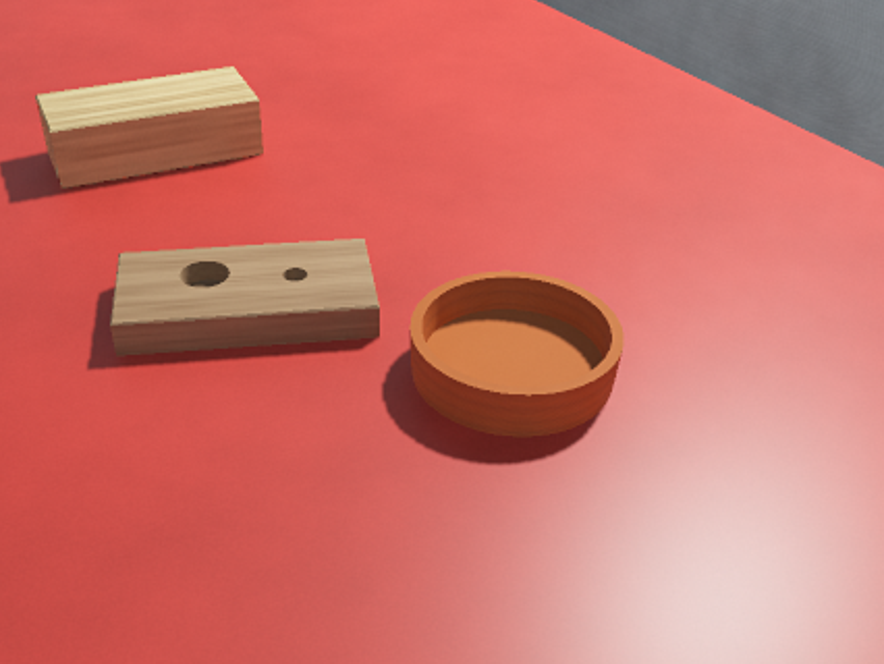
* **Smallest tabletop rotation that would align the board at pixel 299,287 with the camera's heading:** 79 deg
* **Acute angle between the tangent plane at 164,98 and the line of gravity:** 90 deg
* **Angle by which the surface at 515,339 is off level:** 0 deg
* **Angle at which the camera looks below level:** 35 deg
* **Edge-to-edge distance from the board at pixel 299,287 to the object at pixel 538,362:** 0.4 in
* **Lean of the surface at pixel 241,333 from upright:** 0 deg
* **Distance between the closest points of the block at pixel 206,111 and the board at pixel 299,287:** 2.4 in
